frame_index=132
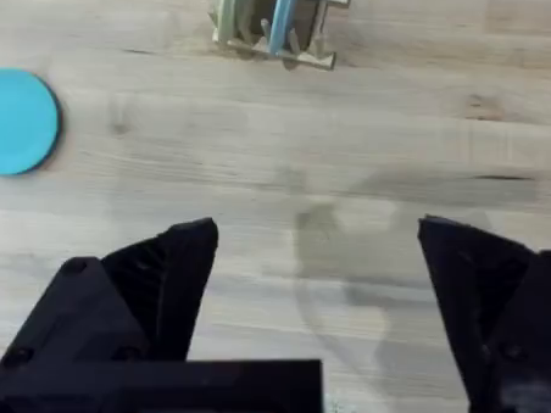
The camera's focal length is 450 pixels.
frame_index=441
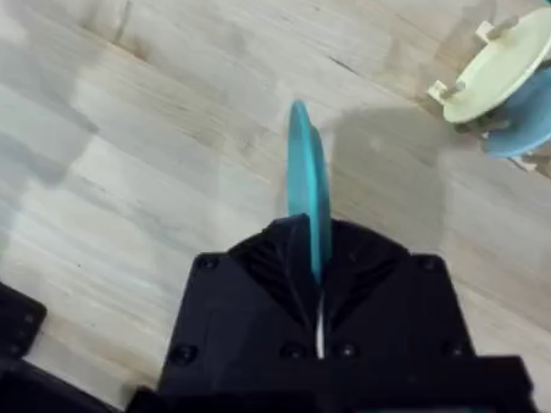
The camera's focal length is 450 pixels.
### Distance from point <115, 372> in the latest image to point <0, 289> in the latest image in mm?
152 millimetres.

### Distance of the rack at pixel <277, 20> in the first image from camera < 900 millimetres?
Yes.

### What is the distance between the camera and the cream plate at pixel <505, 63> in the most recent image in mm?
343 millimetres.

